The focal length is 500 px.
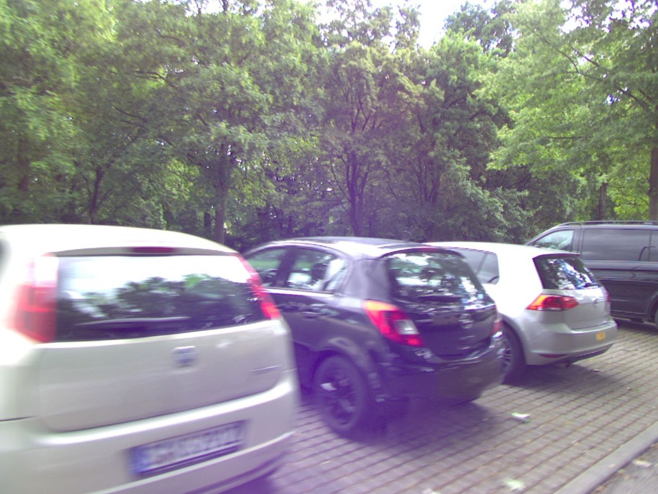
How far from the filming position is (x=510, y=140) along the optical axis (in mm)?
14272

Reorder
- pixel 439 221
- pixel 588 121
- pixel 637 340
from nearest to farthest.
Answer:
1. pixel 637 340
2. pixel 588 121
3. pixel 439 221

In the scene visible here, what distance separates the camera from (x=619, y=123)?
36.3 ft

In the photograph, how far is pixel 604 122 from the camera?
40.5 ft

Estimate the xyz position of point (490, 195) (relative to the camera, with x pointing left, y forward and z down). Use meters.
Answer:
(-7.44, 23.67, -2.30)

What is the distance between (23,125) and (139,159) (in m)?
3.77

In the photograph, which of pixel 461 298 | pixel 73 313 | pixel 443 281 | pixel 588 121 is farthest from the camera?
pixel 588 121

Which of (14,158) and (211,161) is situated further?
(211,161)

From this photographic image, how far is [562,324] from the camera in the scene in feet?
17.1

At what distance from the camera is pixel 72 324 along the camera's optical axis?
4001mm

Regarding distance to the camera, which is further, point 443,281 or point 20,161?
point 20,161

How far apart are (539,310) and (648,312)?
16.4 feet

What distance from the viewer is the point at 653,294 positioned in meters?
8.83

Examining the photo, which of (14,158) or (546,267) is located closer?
(546,267)

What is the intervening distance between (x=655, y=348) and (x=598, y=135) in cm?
535

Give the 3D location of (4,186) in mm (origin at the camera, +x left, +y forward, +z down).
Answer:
(11541, 17446, -2090)

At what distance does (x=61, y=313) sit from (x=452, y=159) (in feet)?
65.6

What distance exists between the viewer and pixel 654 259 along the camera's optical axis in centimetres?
879

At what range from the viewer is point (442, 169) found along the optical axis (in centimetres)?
2205

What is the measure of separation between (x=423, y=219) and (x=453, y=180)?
80.0 inches

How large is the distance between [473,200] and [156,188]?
19.3m

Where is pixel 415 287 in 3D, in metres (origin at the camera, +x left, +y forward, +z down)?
(-0.74, 4.33, 0.33)

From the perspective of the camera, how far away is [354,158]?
2471 centimetres
